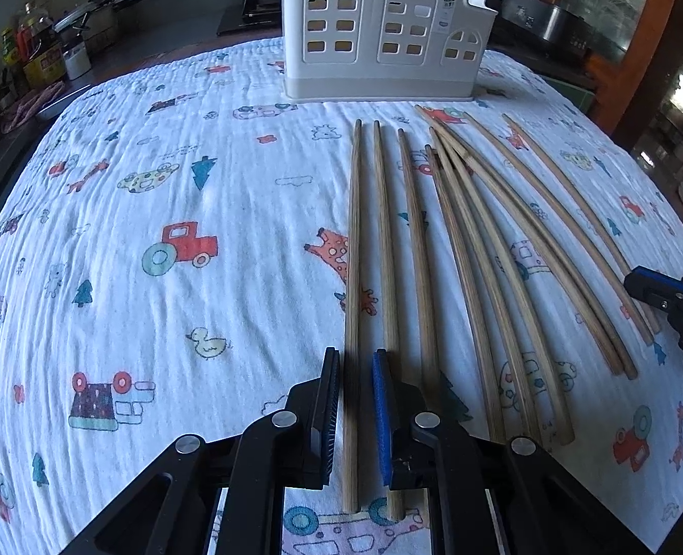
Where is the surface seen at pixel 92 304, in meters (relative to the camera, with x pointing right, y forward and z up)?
(-0.138, 0.133, -0.014)

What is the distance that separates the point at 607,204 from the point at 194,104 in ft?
1.308

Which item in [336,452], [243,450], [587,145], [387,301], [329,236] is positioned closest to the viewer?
[243,450]

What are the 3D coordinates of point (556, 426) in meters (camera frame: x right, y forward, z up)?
(0.100, 0.109, -0.070)

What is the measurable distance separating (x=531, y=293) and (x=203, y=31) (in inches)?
30.10

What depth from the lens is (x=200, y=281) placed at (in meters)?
0.144

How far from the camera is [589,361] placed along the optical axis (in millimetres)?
127

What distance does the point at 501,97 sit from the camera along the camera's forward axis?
0.978 feet

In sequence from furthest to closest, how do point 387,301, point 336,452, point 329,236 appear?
point 329,236, point 387,301, point 336,452

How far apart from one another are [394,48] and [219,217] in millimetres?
201

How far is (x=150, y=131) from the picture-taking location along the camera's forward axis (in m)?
0.224

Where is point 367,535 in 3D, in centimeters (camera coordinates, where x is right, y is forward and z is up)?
(0.9, 8.9, -9.8)

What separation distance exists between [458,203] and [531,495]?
0.533ft

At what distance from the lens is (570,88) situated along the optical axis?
626 millimetres

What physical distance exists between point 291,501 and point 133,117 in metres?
0.352

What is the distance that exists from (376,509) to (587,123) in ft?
1.712

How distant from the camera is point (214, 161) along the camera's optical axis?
195mm

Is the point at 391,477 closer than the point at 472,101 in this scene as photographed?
Yes

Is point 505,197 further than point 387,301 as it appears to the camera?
Yes

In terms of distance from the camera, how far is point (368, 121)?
22.8 cm

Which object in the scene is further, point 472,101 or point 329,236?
point 472,101

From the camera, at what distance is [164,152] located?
203 mm

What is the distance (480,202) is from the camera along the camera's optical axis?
17.5cm
